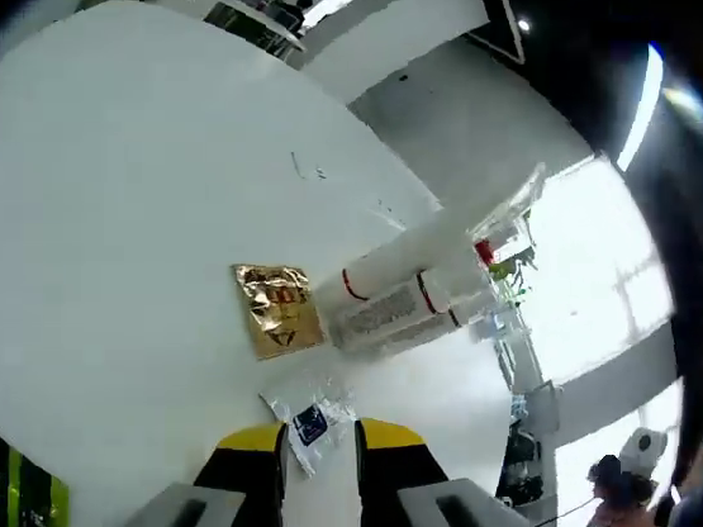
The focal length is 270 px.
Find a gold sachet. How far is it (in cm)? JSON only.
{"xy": [283, 316], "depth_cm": 18.0}
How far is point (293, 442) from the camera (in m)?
0.14
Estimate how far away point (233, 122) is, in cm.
23.9
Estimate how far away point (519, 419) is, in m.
1.08
